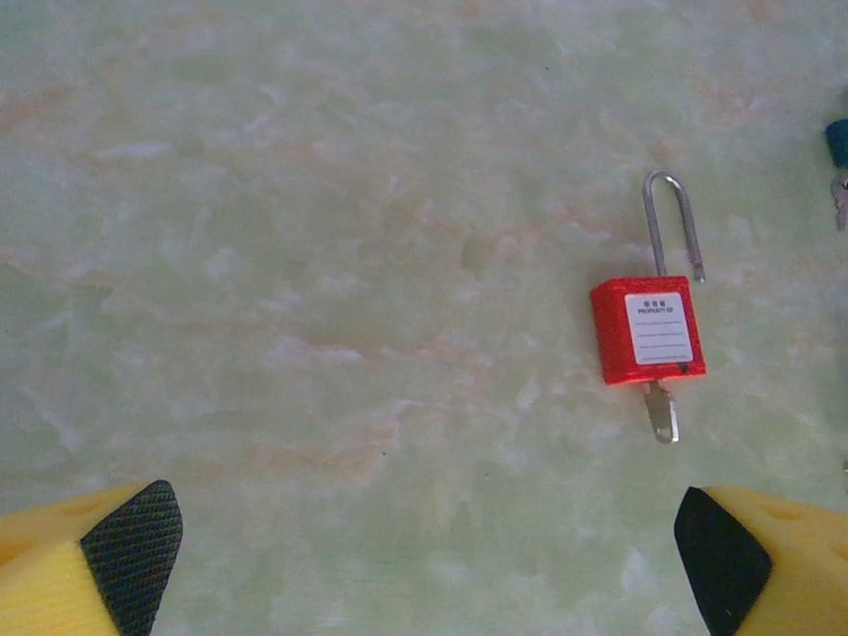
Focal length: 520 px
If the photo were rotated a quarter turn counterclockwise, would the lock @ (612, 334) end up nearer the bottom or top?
top

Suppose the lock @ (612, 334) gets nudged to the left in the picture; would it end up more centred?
yes

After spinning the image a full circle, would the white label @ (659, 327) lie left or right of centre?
right

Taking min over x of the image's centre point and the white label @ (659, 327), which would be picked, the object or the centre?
the centre

